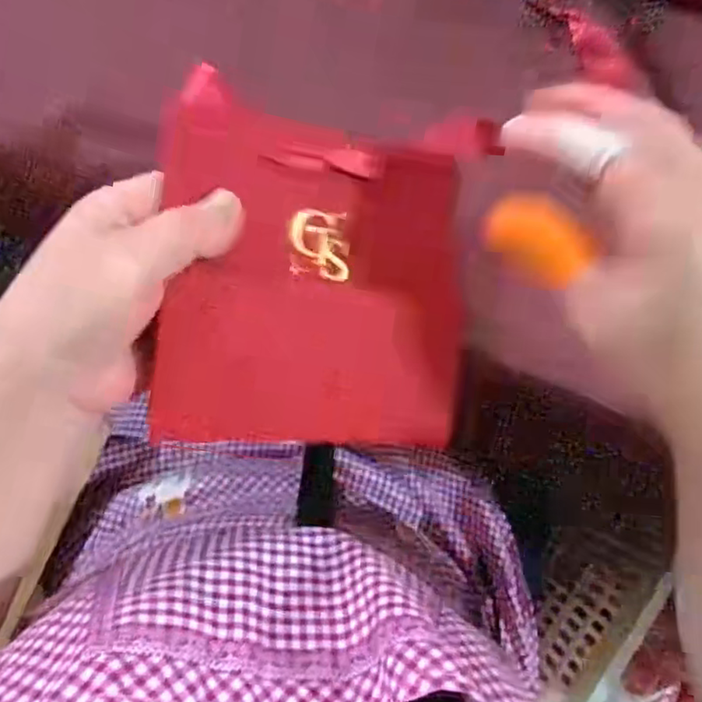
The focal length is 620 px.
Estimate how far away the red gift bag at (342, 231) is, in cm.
28.1
